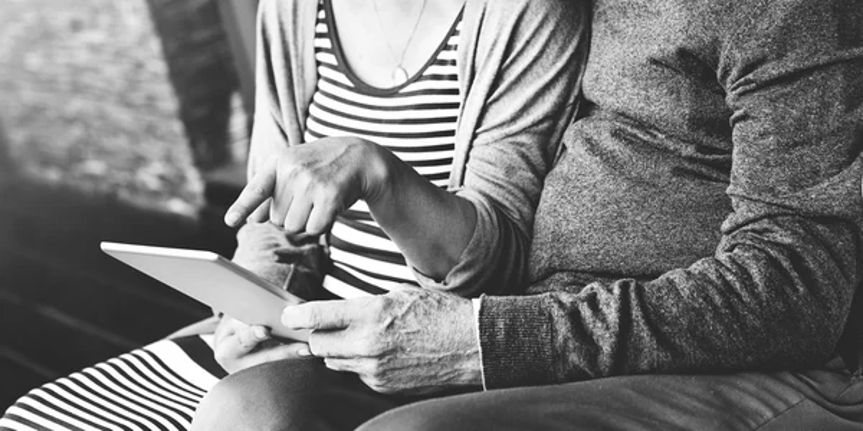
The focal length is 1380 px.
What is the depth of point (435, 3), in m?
1.438
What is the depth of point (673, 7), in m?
1.274
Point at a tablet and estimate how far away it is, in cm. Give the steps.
Pixel: (213, 283)
Endpoints: (102, 243), (307, 331)
Size in the image = √((307 - 102)² + (331 - 243)²) = 223 px
Physical size ≈ 20.0 cm
Distance = focal length × physical size / size in the image = 1380 × 20.0 / 223 = 123.8 cm
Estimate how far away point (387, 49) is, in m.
1.455
